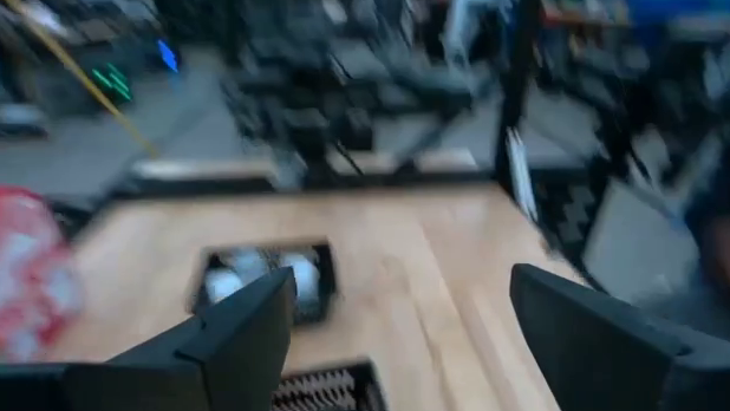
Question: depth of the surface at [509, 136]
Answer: 71.3cm, roughly.

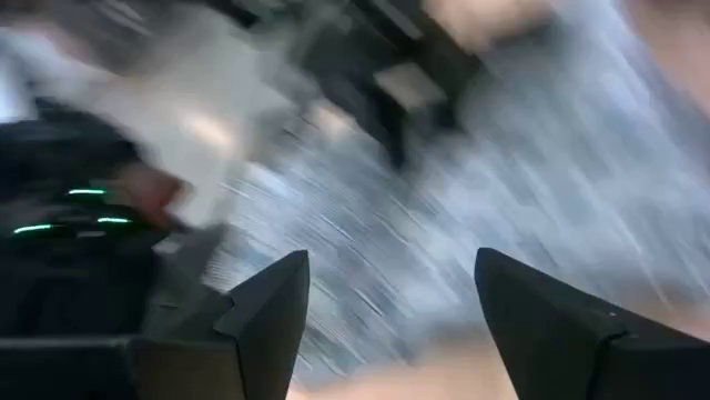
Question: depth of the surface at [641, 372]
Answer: 5.1cm, roughly.

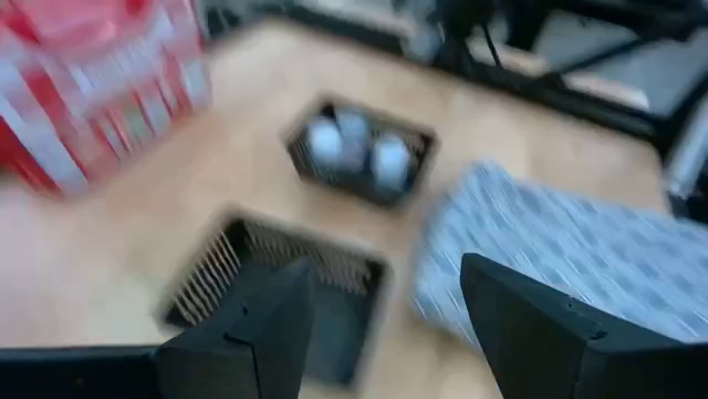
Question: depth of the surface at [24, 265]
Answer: 32.3cm, roughly.

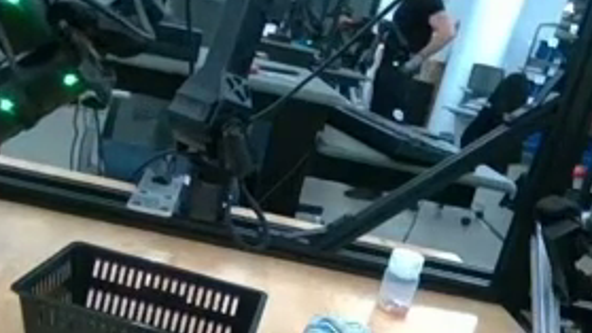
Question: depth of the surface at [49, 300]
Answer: 39.5cm, roughly.

